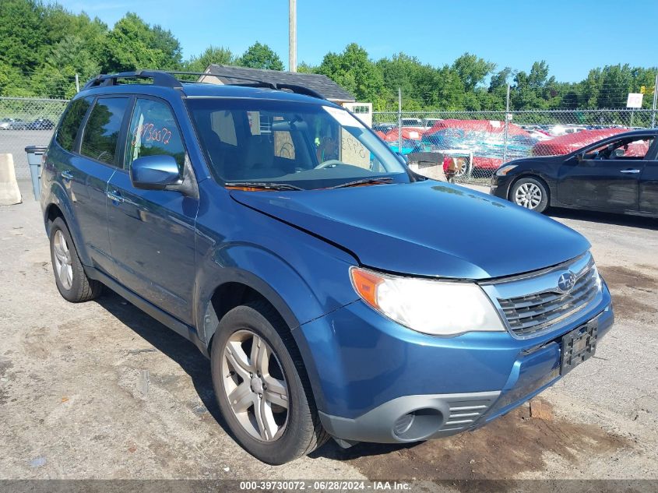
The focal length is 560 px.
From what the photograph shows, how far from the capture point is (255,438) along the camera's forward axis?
276 cm

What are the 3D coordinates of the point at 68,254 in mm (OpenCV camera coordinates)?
(-2286, 68, 4898)

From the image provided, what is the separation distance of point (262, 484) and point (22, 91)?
190 feet

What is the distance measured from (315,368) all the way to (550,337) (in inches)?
40.6

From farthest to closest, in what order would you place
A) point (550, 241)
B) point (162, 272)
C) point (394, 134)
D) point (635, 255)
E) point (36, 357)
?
point (394, 134) → point (635, 255) → point (36, 357) → point (162, 272) → point (550, 241)

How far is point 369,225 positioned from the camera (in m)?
2.54

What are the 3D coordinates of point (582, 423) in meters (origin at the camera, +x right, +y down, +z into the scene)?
(1.45, 1.01, 3.19)

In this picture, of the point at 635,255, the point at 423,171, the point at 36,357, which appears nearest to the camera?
the point at 36,357

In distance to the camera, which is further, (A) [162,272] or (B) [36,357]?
(B) [36,357]

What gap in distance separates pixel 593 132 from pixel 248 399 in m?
16.0

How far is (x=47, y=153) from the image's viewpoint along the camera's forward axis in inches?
202

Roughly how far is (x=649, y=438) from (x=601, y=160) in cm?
701

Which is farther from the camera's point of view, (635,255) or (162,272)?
(635,255)

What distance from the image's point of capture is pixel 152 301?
357 cm

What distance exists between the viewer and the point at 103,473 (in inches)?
106

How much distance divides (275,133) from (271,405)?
1.74m

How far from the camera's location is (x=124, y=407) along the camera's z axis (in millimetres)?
3322

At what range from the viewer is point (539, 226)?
2.91 metres

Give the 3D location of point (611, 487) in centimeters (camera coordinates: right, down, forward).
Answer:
(133, 114, 262)

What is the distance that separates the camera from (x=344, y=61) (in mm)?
71125

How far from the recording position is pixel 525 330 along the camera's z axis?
2.35 meters

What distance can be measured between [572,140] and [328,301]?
15182 millimetres

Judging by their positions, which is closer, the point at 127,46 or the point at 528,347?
the point at 528,347
